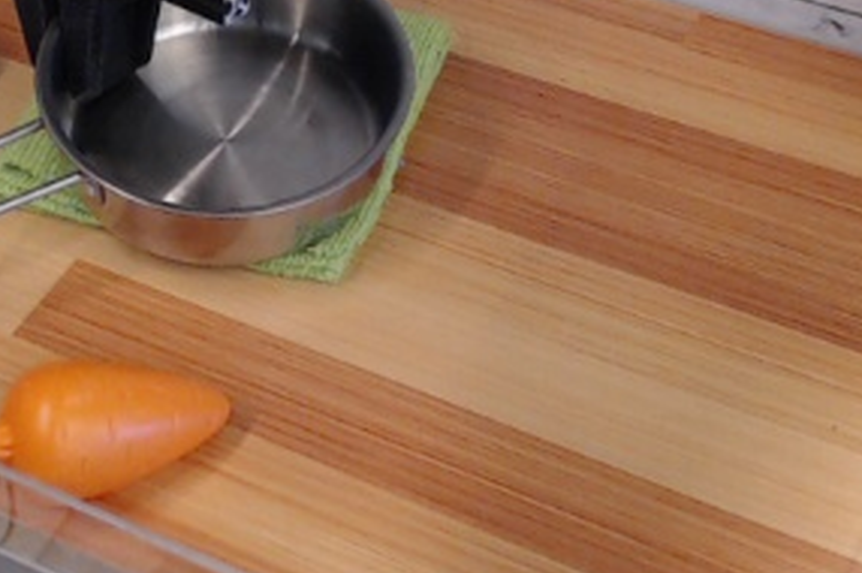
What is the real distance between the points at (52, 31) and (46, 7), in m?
0.009
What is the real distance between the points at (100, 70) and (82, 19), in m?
0.016
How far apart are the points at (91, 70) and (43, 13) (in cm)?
2.1
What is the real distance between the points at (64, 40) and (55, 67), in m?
0.008
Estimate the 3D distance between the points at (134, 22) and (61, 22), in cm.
2.0
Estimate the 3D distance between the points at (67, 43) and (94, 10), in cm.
3.5
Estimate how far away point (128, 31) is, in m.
0.498
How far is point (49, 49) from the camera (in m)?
0.501
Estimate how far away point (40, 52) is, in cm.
49.9
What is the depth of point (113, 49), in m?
0.484
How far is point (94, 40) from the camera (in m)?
0.481
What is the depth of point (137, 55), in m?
0.506
